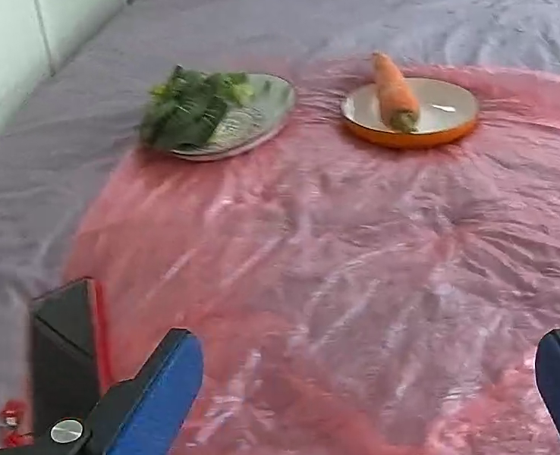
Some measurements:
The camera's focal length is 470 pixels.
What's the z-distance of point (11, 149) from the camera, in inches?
24.8 in.

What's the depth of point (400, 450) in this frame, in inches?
9.6 in.

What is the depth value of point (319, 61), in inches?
26.4 in.

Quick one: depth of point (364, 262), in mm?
373 mm.

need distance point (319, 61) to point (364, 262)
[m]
0.408 m.

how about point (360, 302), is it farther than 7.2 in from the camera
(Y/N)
Y.

